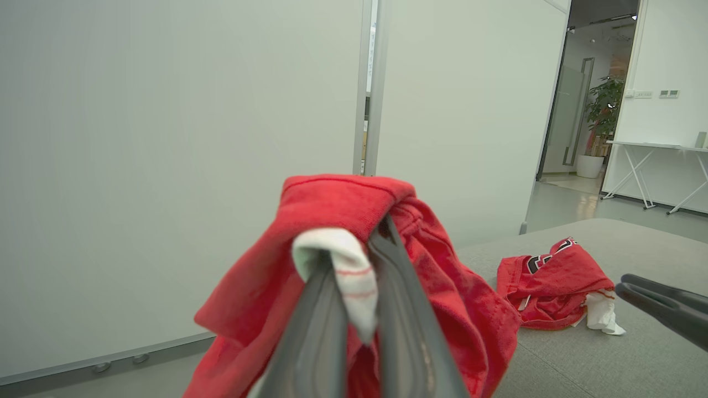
Operator: Which is farther from the spot the photo was taken from, pixel [75, 109] or pixel [628, 113]?
Robot: My answer is pixel [628, 113].
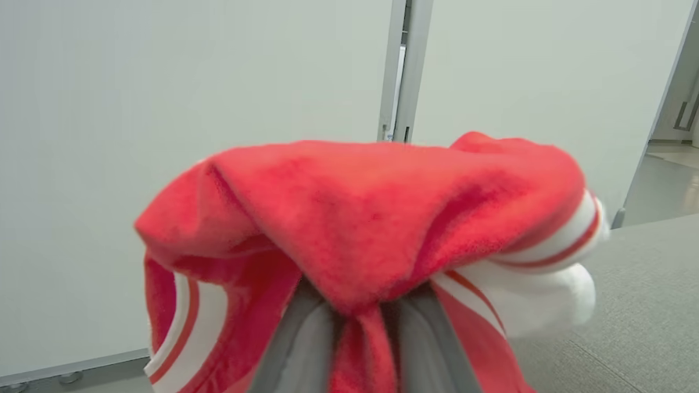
Operator: Which is farther from the spot the photo was taken from, pixel [654, 12] or pixel [404, 326]?
Robot: My answer is pixel [654, 12].
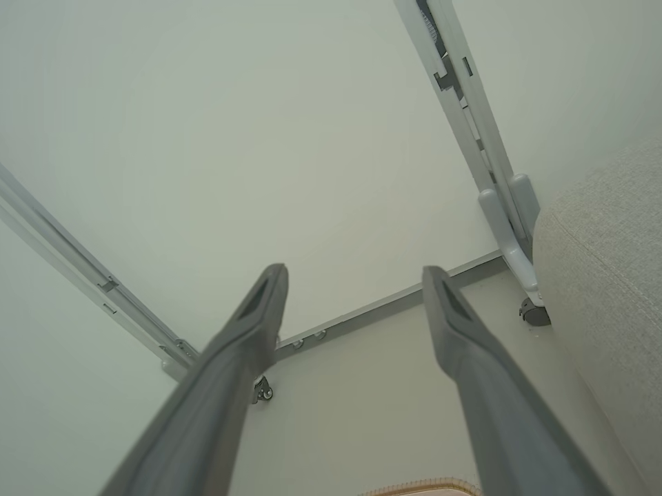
Operator: Which is farther from the spot the photo was taken from, pixel [161, 281] or pixel [318, 82]?
Robot: My answer is pixel [161, 281].
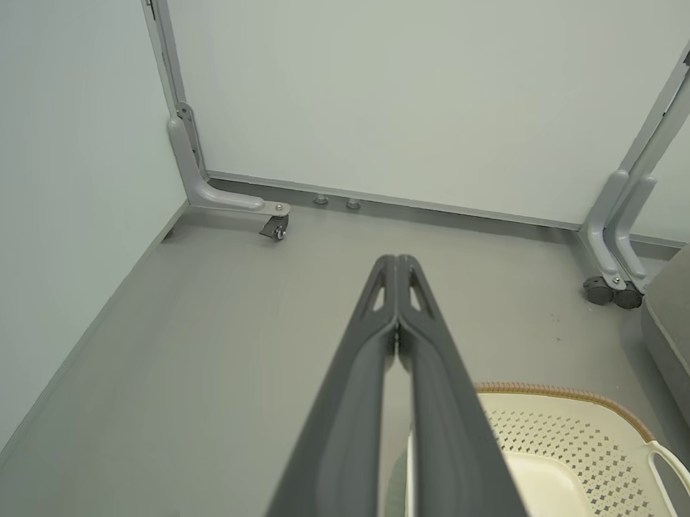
Operator: Which is farther from the spot the photo was taken from, pixel [221, 147] or pixel [146, 108]?
Robot: My answer is pixel [221, 147].
